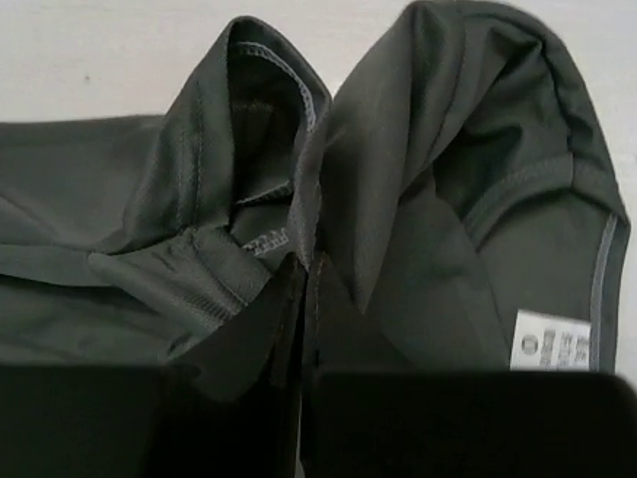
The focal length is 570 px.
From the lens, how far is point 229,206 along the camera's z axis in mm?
234

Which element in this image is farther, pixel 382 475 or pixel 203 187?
pixel 203 187

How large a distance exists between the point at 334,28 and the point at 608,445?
0.884 ft

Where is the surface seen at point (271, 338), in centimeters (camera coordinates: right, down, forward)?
(-0.7, 1.5, 9.0)

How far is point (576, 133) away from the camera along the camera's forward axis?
23.7cm

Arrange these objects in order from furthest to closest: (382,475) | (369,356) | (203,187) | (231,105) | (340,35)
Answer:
(340,35) → (203,187) → (231,105) → (369,356) → (382,475)

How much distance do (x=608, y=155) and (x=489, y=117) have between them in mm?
51

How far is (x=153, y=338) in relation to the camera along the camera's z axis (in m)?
0.278

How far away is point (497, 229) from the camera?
0.799 feet

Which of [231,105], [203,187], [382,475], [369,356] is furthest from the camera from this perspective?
[203,187]

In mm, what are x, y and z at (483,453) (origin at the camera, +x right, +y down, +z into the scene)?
(9, 12, 31)

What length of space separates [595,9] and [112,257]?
23.9 centimetres

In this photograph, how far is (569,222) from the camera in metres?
0.237

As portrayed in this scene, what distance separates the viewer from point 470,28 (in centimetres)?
23.2

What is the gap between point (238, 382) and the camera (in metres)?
0.071

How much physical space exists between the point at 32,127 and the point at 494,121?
0.244m

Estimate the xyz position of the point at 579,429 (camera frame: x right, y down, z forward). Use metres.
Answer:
(0.015, 0.011, 0.032)

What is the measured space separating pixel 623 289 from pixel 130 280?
20.5 centimetres

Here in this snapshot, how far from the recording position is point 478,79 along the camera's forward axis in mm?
229

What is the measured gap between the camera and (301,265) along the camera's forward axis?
13.5cm

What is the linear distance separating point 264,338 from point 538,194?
182mm

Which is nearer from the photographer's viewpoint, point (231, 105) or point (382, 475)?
point (382, 475)

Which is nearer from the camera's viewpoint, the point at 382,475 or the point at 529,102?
the point at 382,475
